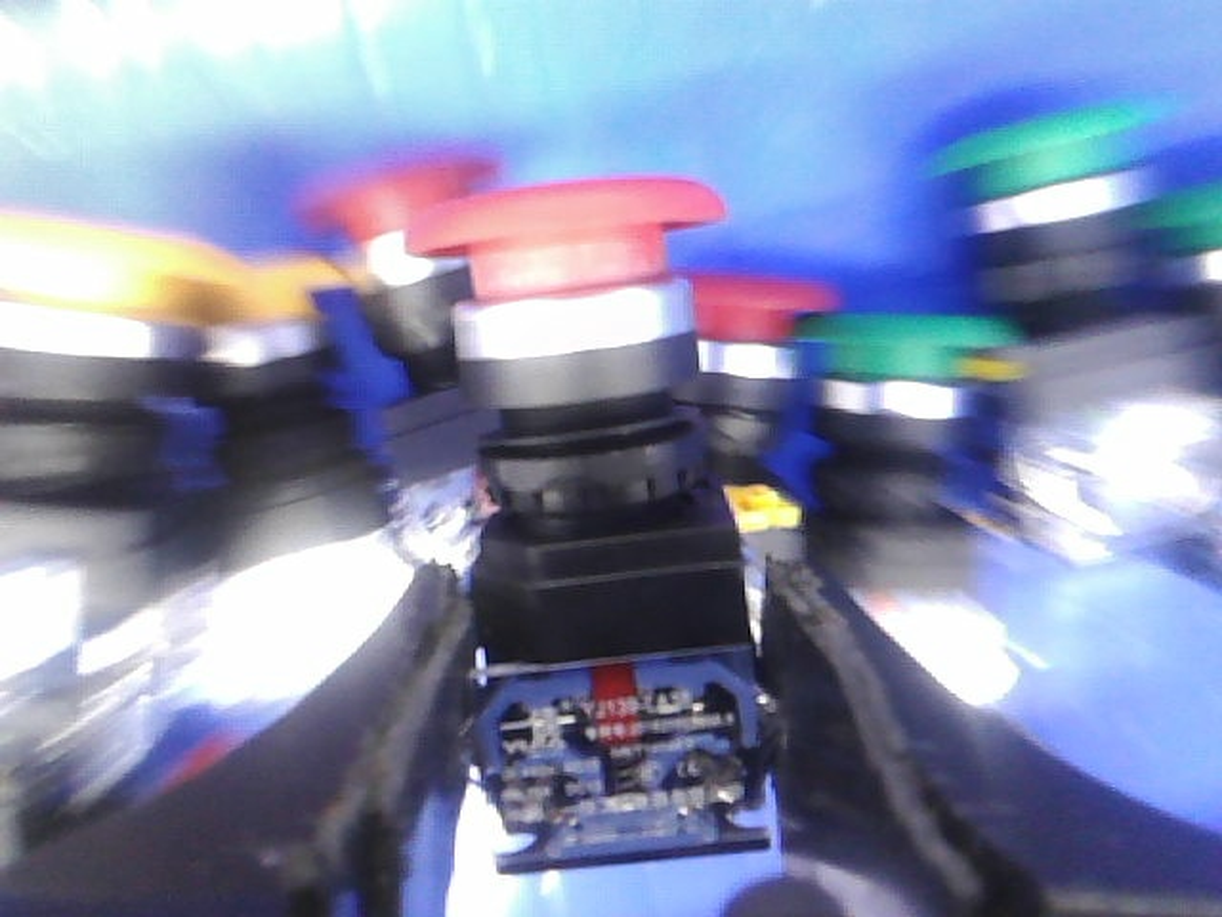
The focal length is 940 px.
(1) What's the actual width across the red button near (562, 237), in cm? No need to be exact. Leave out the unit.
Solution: 1
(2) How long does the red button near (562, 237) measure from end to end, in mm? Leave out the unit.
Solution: 34
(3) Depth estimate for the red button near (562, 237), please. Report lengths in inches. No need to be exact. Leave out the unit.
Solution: 4
